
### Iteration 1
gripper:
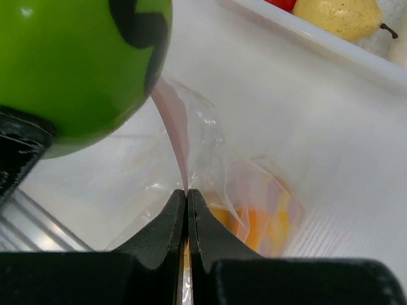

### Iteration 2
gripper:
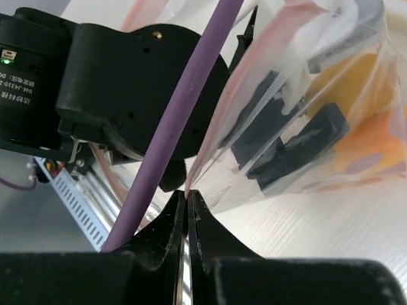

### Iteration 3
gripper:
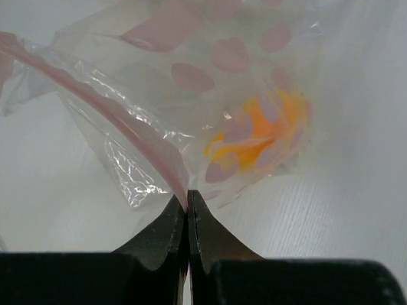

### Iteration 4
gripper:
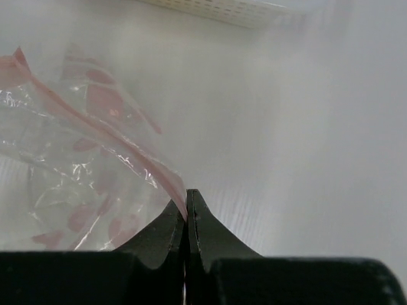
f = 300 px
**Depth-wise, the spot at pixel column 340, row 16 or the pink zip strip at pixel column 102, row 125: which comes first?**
The pink zip strip at pixel column 102, row 125

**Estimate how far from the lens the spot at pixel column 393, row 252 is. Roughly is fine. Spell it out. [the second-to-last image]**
Thirty-three centimetres

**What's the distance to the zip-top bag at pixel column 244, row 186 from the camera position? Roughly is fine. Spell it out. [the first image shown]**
Thirty-seven centimetres

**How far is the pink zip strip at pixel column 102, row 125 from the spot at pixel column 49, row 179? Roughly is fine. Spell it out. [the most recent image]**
Eight centimetres

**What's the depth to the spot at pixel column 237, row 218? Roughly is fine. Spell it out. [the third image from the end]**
Forty centimetres

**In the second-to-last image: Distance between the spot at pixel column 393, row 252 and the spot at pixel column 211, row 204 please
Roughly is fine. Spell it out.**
Twenty-one centimetres

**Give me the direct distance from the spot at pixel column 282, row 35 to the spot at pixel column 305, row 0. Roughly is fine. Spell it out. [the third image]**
Four centimetres

